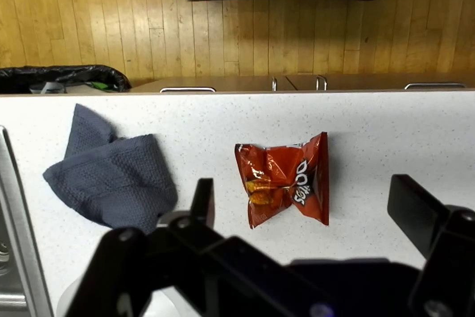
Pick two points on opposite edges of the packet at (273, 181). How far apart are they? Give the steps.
Real size ≈ 11.5 cm
Edges: (243, 184), (329, 178)
Size in pixels = √((329 − 243)² + (184 − 178)²) = 86 px
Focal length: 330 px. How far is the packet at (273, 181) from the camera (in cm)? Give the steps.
Depth = focal length × real size / size in pixels = 330 × 11.5 / 86 = 44.1 cm
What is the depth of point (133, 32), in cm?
134.1
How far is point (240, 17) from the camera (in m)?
1.305
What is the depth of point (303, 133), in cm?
47.0
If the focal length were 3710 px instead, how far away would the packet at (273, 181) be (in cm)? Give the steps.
Depth = focal length × real size / size in pixels = 3710 × 11.5 / 86 = 496.1 cm
